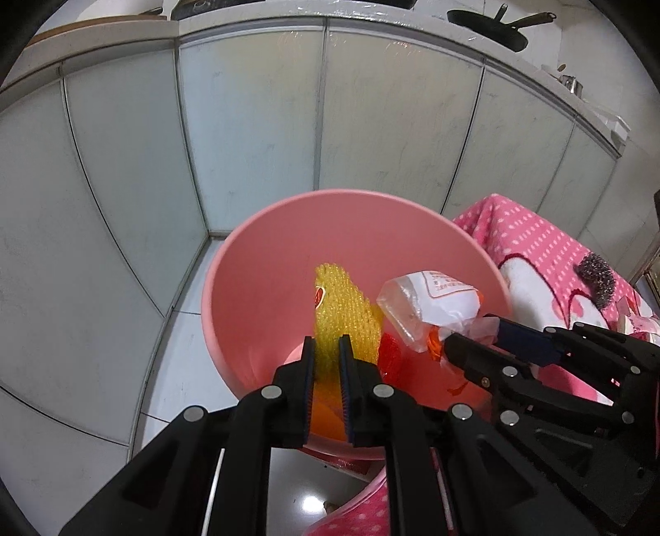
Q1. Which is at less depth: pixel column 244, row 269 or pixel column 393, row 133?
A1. pixel column 244, row 269

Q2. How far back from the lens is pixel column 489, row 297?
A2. about 6.9 in

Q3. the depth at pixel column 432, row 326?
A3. about 4.9 in

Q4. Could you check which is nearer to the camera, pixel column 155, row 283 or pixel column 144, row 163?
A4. pixel column 144, row 163

